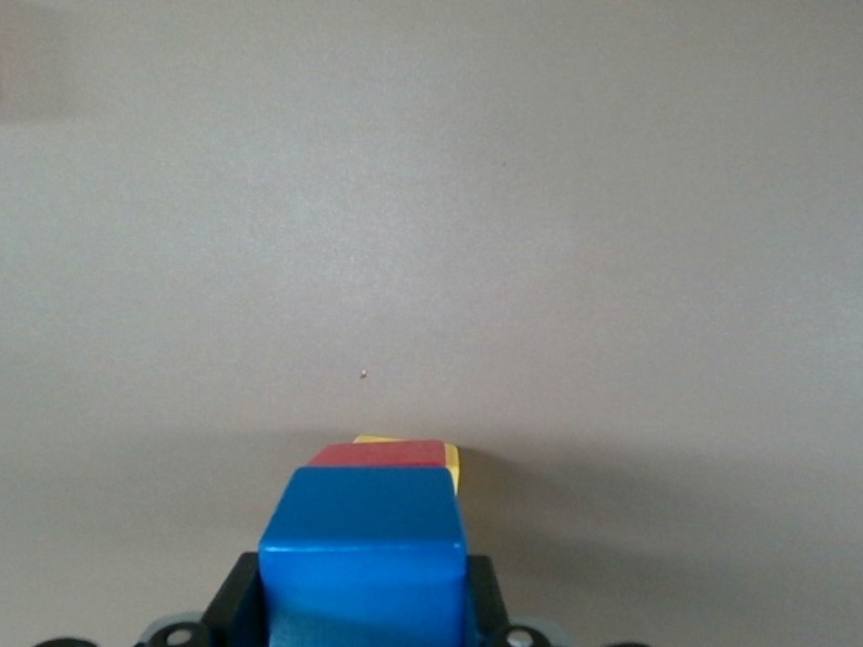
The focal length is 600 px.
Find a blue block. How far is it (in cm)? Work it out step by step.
Position in the image: (362, 592)
Edge pixels: (265, 593), (463, 593)
Size in pixels = 463 - 265 = 198 px
True size ≈ 4.6 cm
Depth = focal length · true size / size in pixels = 600 · 4.6 / 198 = 13.9 cm
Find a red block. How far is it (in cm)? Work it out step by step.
Position in the image: (378, 453)
Edge pixels: (319, 452), (446, 453)
Size in pixels = √((446 - 319)² + (453 - 452)²) = 127 px
True size ≈ 4.9 cm
Depth = focal length · true size / size in pixels = 600 · 4.9 / 127 = 23.1 cm
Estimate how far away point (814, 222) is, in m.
0.278
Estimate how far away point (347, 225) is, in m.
0.290
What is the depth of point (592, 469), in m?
0.291
